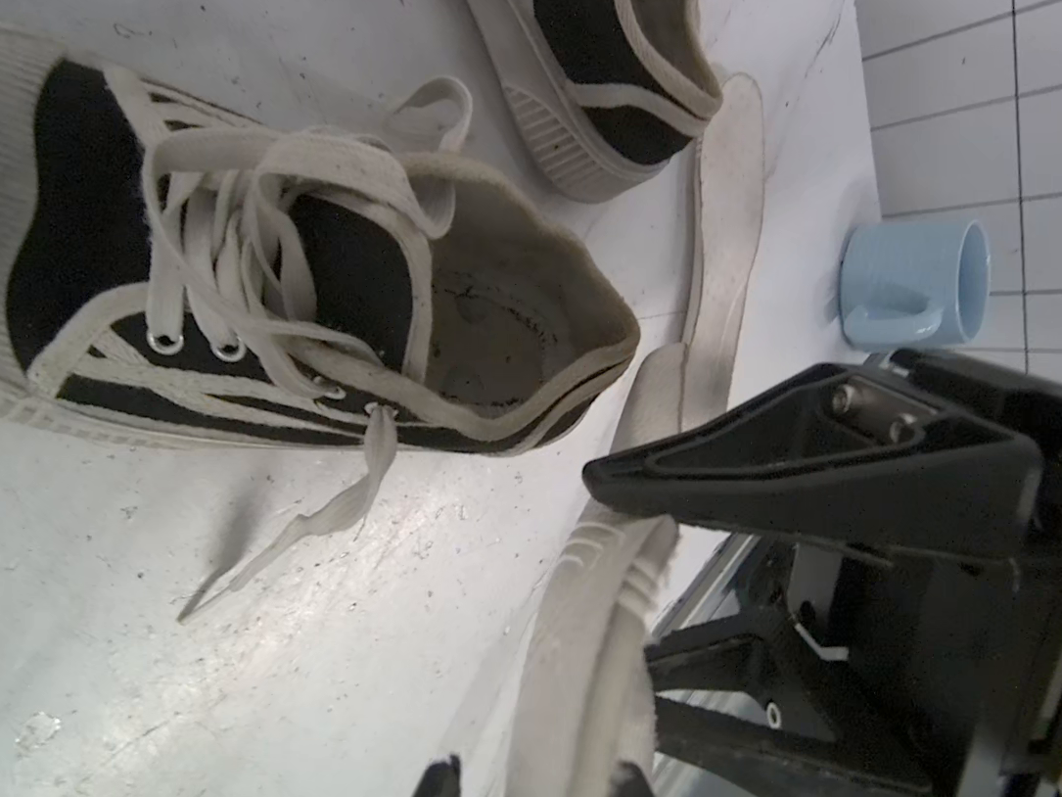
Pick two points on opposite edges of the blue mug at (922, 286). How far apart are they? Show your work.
Actual span ≈ 11.5 cm
Endpoints: (839, 286), (988, 286)
Apparent span = 988 - 839 = 149 px
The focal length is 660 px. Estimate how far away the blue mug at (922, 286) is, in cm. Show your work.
Depth = focal length × actual span / apparent span = 660 × 11.5 / 149 = 50.9 cm
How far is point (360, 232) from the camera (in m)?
0.159
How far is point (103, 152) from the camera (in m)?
0.159
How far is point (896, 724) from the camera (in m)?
0.155
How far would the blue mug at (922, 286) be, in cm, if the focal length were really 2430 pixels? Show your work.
Depth = focal length × actual span / apparent span = 2430 × 11.5 / 149 = 187.6 cm
